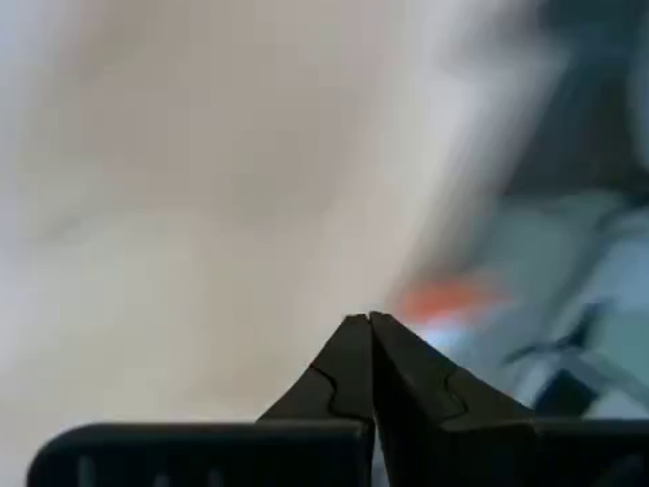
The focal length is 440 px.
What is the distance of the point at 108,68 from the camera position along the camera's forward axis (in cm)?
9.2

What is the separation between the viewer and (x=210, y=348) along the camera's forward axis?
0.136m

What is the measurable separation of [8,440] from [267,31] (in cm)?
13.3

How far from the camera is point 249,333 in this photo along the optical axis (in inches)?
5.49

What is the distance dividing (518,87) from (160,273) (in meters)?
0.121

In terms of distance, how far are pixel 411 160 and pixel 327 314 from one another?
5.8cm

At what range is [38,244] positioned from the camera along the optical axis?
0.103 meters

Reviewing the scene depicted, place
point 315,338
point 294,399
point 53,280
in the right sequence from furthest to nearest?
point 315,338 > point 53,280 > point 294,399

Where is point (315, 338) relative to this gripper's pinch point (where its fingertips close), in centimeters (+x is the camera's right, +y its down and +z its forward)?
(-1.3, 1.3, 4.2)

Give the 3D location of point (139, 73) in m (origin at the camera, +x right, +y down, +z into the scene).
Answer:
(-0.040, -0.037, 0.095)

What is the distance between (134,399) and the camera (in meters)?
0.134

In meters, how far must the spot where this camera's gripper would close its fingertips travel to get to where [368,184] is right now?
0.043

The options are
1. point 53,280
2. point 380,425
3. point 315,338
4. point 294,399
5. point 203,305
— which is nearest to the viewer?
point 294,399

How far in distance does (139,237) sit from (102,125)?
0.029 meters

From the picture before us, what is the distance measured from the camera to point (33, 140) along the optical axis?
3.65 inches

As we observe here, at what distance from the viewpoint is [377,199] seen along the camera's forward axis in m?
0.135

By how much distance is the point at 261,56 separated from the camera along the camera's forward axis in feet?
0.338

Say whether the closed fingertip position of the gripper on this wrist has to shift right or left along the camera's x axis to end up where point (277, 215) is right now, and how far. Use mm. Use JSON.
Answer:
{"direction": "left", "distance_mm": 23}

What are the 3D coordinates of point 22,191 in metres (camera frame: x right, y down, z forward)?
(-0.067, -0.012, 0.096)

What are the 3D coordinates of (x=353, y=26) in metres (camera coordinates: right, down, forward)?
(0.007, -0.053, 0.108)

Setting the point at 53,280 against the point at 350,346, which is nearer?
the point at 350,346

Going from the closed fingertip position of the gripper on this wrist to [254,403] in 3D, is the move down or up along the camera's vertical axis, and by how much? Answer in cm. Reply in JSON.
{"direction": "down", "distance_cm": 3.7}

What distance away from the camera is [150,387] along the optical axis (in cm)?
13.4

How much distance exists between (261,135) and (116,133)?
0.111 ft

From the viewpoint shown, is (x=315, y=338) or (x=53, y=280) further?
(x=315, y=338)

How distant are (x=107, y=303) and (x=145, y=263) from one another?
0.015 m
